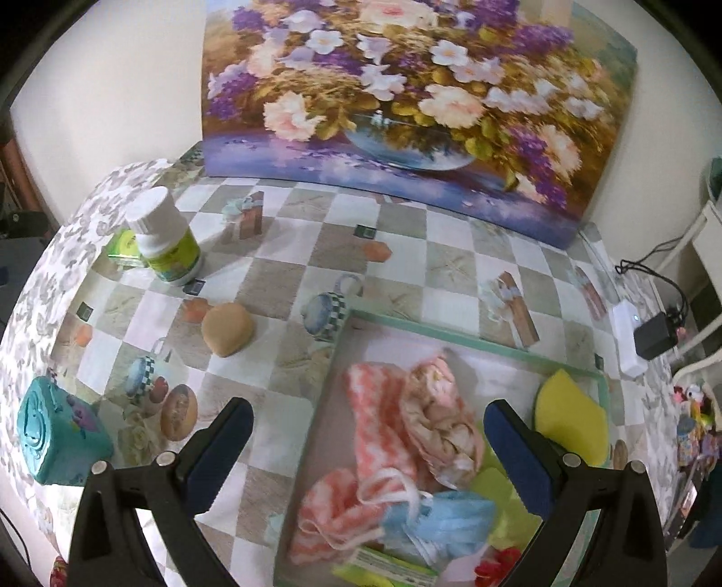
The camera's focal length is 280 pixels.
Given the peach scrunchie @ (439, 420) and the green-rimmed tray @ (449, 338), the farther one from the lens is the green-rimmed tray.
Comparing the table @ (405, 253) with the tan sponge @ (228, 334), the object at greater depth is the table.
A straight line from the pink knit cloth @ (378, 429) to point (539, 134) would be 0.376 m long.
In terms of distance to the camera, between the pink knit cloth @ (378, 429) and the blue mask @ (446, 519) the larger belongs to the pink knit cloth.
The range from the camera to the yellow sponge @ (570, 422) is 0.180 m.
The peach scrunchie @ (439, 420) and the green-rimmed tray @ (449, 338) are 0.073 m apart.
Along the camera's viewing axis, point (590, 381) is 0.225 m out.
